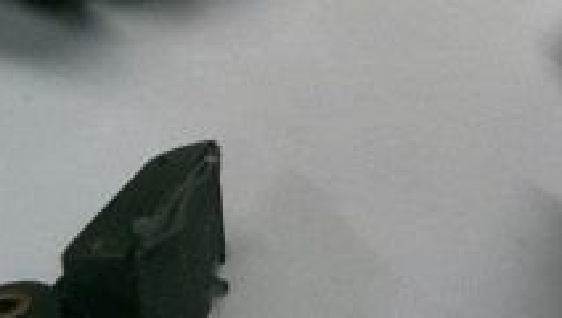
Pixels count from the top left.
Of point x=393, y=1 and point x=147, y=300, the one nearer the lens is point x=147, y=300.
Measured from the camera, point x=226, y=27 is 0.14 metres away.
Relative to the camera, point x=99, y=51 sits at a depth of 0.14 metres.
When point x=279, y=139 and point x=6, y=33 are compared by camera distance, the farther is point x=6, y=33.
From where the picture was taken, point x=221, y=117 is about 0.13 metres away.
The distance of point x=226, y=27 from point x=279, y=139 is about 0.03 metres.
